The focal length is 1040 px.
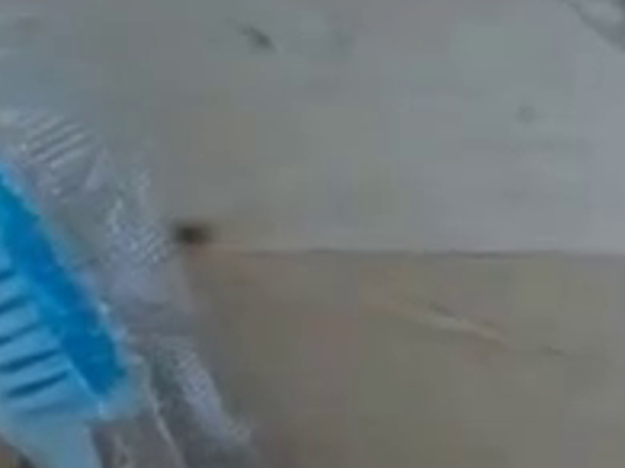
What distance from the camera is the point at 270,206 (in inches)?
3.78

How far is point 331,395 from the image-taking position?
98 millimetres

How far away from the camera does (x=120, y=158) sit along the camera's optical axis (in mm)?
93

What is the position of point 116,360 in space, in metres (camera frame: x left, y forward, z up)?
(0.018, 0.092, -0.011)

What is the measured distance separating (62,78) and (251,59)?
0.017 meters

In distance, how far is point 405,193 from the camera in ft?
0.323

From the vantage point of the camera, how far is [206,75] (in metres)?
0.094

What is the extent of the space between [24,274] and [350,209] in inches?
1.18

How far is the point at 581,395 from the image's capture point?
0.337 feet

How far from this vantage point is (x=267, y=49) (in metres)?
0.095

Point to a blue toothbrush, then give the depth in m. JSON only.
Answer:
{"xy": [1, 315], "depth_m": 0.089}

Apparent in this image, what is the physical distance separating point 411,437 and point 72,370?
32 mm

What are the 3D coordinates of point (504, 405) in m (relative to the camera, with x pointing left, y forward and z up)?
(-0.017, 0.101, -0.016)

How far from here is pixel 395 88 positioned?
9.8 centimetres

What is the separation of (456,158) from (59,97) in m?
0.036
